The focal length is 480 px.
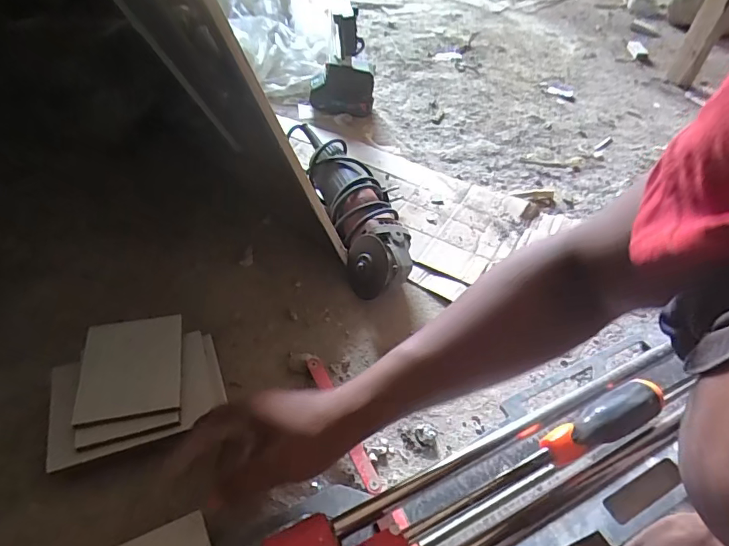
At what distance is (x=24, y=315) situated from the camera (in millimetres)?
552

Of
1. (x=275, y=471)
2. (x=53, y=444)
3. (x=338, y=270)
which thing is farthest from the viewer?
(x=338, y=270)

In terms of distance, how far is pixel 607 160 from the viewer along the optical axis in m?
0.877

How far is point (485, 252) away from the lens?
2.180 feet

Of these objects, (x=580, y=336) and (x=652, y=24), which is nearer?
(x=580, y=336)

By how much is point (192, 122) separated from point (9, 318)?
0.360 meters

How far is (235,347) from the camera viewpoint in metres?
0.530

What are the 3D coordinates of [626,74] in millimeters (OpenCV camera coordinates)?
(642, -487, 1170)

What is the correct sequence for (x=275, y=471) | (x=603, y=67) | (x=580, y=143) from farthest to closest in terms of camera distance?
(x=603, y=67), (x=580, y=143), (x=275, y=471)

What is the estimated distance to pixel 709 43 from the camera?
1092 millimetres

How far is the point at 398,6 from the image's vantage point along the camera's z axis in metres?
1.501

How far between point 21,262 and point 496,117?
0.830 m

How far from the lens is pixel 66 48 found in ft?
2.117

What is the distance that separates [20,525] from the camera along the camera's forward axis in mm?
394

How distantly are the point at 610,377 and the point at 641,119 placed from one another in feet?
2.712

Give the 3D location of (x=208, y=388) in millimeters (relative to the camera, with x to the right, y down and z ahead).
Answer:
(-147, 110, 451)

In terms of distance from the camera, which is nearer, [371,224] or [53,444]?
[53,444]

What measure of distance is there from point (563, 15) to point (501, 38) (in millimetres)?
373

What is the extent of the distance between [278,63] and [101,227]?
0.570 meters

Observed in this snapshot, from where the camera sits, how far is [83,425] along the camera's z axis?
401 millimetres

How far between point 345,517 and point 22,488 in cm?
29.1

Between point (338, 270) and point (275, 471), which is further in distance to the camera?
point (338, 270)

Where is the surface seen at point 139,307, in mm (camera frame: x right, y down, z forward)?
(-267, 41, 568)
